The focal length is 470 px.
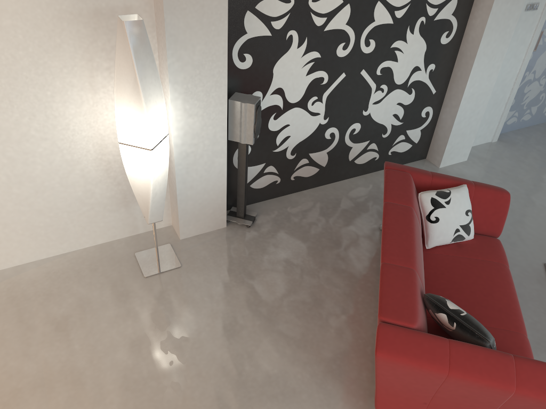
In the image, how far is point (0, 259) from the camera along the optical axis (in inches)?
132

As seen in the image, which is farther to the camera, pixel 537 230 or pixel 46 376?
pixel 537 230

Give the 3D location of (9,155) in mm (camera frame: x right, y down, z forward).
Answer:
(-1656, -306, 2970)

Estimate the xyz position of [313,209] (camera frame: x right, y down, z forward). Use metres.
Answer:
(0.36, 0.04, 4.21)

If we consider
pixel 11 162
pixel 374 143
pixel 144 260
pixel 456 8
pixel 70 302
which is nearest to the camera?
pixel 11 162

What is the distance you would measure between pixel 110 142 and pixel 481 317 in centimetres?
264

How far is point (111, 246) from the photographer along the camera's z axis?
3663mm

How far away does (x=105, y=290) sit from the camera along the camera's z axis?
10.9 ft

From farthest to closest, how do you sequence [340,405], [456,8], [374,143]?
[374,143], [456,8], [340,405]

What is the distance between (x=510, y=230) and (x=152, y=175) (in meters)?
3.11

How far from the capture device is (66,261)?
3.51m

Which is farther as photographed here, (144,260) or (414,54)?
(414,54)

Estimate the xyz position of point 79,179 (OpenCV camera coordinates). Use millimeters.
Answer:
(-1345, -173, 3291)

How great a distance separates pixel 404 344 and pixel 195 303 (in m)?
1.55

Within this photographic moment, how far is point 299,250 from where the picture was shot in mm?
3767

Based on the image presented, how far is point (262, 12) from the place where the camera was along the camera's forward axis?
10.6ft

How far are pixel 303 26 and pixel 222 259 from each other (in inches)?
72.0

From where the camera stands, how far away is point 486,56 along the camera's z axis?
4271 millimetres

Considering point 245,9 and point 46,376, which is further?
point 245,9

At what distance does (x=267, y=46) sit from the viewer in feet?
11.1

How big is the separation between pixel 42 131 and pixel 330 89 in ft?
7.16

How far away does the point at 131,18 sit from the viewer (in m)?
2.57

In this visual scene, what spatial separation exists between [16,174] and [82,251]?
0.80 meters
